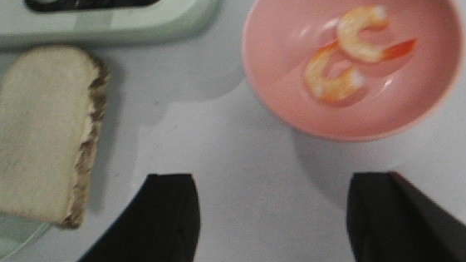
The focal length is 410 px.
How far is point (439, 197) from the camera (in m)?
0.262
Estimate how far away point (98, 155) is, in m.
0.338
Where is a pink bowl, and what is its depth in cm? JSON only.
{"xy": [294, 15], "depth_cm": 29.2}
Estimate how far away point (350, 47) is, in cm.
28.8
